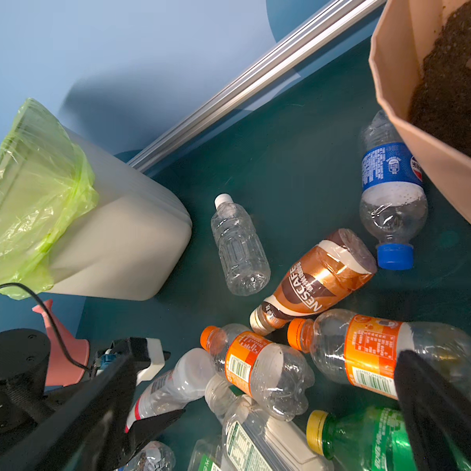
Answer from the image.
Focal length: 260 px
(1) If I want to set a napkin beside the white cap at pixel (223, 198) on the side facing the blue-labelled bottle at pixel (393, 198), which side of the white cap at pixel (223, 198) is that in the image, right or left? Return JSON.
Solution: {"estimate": "right"}
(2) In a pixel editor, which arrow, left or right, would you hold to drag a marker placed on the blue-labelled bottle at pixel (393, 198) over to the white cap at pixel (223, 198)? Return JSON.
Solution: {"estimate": "left"}
